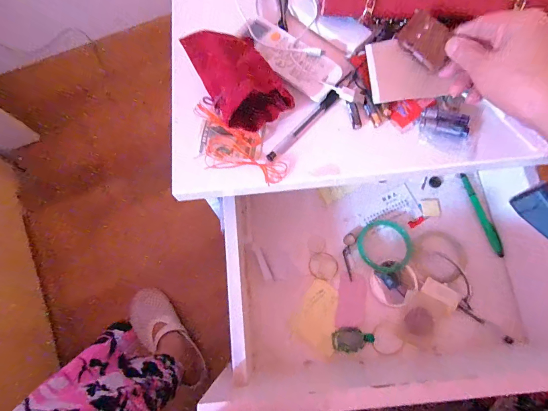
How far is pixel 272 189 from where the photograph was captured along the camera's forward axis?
12.41 inches

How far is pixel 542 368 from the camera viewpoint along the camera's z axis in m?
0.372

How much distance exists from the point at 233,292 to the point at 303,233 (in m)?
0.149

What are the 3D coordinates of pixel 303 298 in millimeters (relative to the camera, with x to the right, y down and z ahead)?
(41, 130, 438)

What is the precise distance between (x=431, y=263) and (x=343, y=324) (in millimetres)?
149

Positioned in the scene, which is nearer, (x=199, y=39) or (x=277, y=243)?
(x=199, y=39)

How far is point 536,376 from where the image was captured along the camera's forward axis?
0.373m

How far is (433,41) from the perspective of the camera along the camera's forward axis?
12.30 inches

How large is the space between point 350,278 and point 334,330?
0.240ft

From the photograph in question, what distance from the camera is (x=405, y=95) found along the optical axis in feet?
1.071

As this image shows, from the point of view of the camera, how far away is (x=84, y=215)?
0.684 meters

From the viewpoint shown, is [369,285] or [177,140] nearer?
[177,140]

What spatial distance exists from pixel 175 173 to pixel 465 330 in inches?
16.52

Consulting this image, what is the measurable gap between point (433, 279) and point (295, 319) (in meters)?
0.197

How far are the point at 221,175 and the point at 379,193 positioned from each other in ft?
0.880

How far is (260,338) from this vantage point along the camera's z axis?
16.64 inches

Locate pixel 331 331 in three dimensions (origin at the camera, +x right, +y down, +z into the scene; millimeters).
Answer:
(77, 168, 417)

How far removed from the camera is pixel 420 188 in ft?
1.571

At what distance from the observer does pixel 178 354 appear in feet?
2.178

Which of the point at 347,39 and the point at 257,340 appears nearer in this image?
the point at 347,39

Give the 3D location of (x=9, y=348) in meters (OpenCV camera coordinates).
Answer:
(-0.464, 0.251, 0.548)

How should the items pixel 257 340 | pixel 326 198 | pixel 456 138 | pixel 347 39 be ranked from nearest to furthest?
1. pixel 456 138
2. pixel 347 39
3. pixel 257 340
4. pixel 326 198

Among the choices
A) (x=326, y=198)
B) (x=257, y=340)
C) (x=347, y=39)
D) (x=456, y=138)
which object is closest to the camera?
(x=456, y=138)
